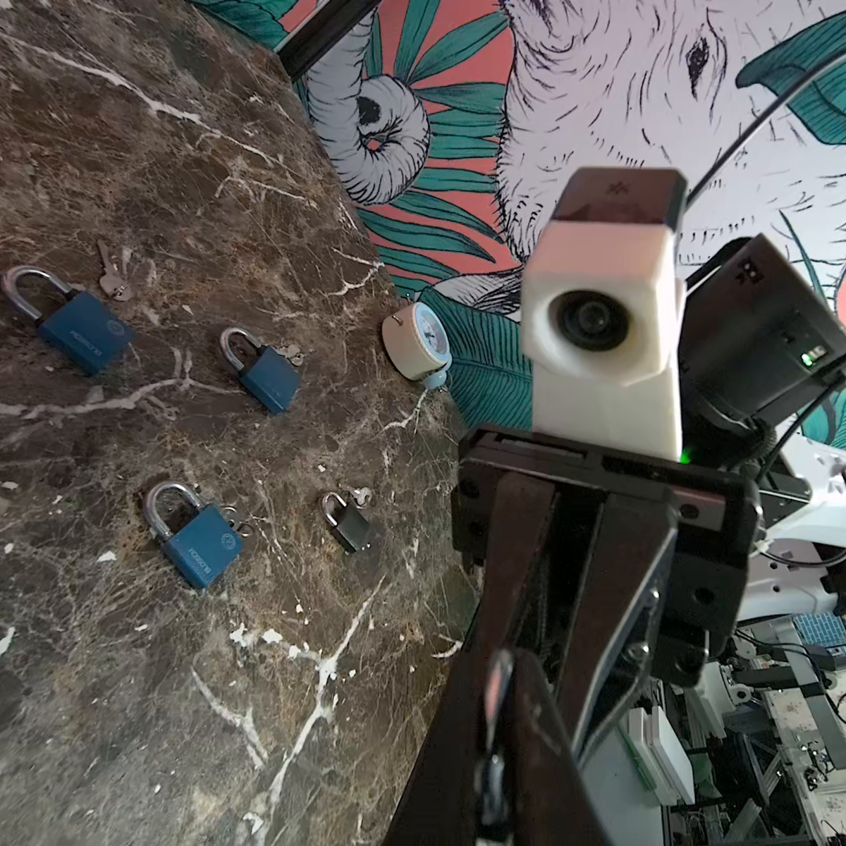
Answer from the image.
What lateral offset do the fingertips have to make up to be aligned with the blue padlock at (272, 377)? No need to be exact. Answer: It's 18 cm left.
how far forward along the approach axis is the blue padlock at (272, 377) relative to the finger tips
No need to be exact. Answer: Something like 30 cm.
How much distance separates the camera from the black padlock at (347, 521)? No need to be exact. Answer: 41 cm.
Is the black padlock at (347, 521) left or right of the robot hand? Answer: Left.
